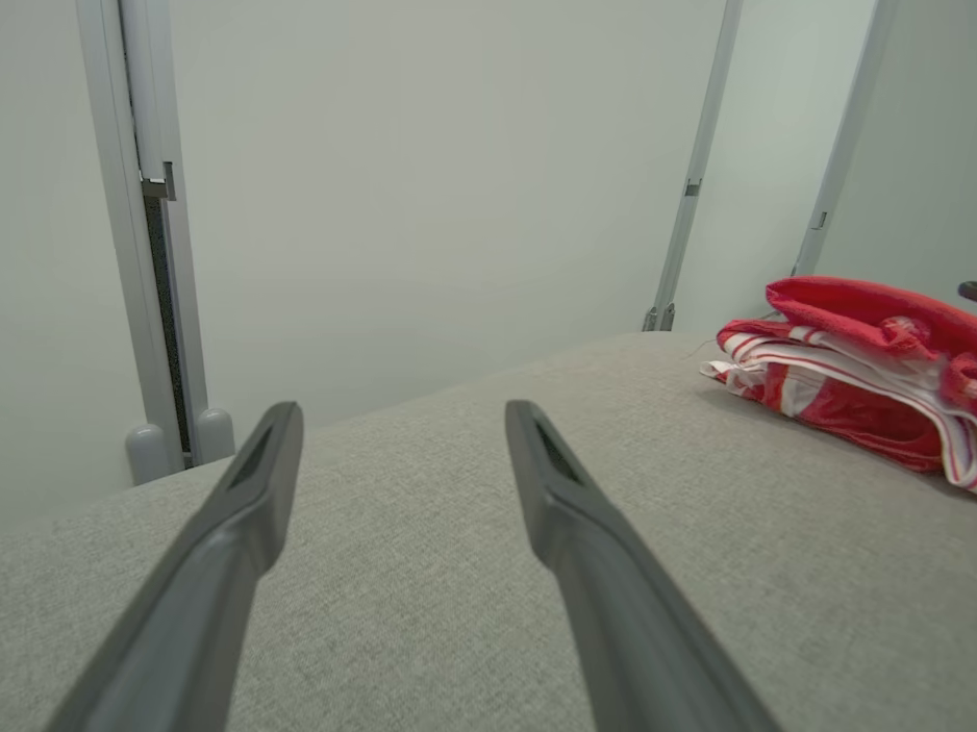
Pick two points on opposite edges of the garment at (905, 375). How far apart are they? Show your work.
Physical size ≈ 9.4 cm
Opposite edges: (873, 450), (938, 301)
Apparent size = √((938 - 873)² + (450 - 301)²) = 163 px
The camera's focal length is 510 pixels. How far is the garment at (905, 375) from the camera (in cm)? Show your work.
Depth = focal length · physical size / apparent size = 510 · 9.4 / 163 = 29.4 cm
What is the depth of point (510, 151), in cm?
74.5
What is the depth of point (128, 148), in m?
0.46
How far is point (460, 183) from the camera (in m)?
0.71
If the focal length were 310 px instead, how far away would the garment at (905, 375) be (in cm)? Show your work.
Depth = focal length · physical size / apparent size = 310 · 9.4 / 163 = 17.9 cm
